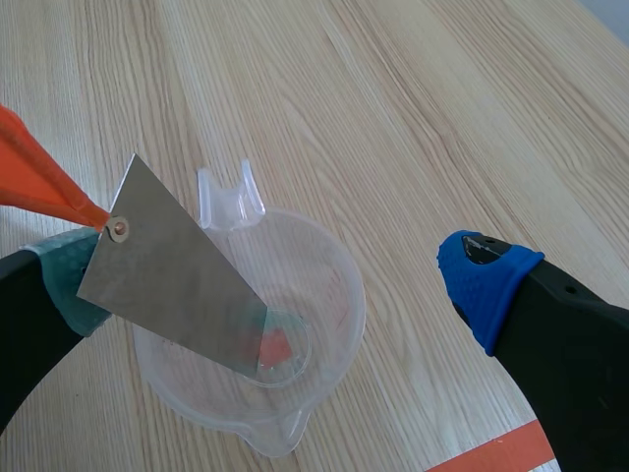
Say the depth of point 261,17.
Around 36.7 centimeters.

I want to know how far point 605,330 is from the camera.
About 6.3 centimeters.

How far off is point 385,449 from whoever took this picture?
Looks like 21.3 centimeters.

